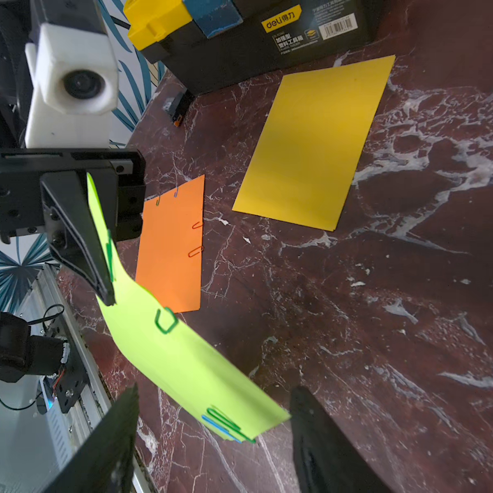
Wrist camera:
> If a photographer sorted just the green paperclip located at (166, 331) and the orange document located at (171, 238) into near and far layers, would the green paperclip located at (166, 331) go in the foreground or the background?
The foreground.
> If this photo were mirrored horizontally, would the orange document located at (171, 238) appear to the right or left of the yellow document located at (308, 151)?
Right.
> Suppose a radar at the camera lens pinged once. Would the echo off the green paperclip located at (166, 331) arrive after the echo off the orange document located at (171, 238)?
No.
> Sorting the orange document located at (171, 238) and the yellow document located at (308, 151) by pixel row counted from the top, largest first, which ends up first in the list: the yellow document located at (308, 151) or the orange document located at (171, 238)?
The orange document.
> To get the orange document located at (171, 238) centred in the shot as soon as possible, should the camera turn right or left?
Left.
